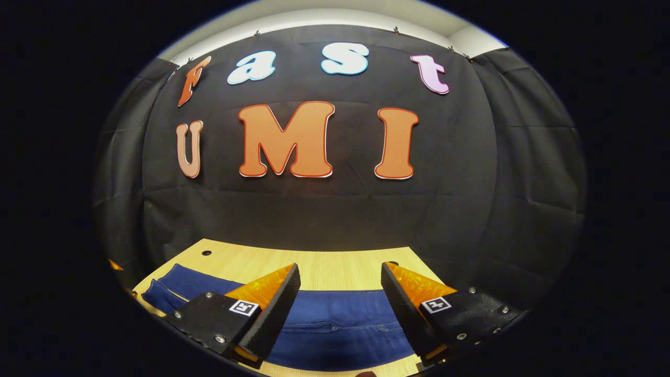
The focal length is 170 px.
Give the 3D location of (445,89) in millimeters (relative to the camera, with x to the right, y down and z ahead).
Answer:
(507, -543, 504)

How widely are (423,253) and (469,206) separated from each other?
0.317 metres

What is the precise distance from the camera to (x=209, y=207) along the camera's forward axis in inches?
22.58

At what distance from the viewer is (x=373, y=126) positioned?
52.1cm

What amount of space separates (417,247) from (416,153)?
0.461 meters

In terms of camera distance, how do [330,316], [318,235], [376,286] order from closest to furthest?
1. [330,316]
2. [376,286]
3. [318,235]

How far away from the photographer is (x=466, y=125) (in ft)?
1.693

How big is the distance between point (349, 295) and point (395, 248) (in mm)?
354

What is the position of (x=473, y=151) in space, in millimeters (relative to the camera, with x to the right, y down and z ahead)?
(587, -201, 514)

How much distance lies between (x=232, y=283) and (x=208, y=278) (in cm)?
10.4

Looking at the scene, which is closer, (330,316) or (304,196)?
(330,316)

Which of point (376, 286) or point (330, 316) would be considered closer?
point (330, 316)

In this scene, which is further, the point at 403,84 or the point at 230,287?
the point at 403,84

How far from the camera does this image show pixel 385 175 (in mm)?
557

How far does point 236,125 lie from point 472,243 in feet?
3.669

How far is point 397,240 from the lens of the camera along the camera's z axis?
634mm

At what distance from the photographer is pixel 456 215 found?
1.878ft

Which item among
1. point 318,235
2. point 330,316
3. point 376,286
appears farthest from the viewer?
point 318,235

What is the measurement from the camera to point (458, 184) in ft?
1.847

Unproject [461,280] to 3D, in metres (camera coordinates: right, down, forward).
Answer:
(0.599, 0.476, 0.524)

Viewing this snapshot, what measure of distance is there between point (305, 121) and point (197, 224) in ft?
2.428

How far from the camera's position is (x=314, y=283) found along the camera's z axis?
0.447 metres

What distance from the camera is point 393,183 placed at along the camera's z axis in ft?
1.865
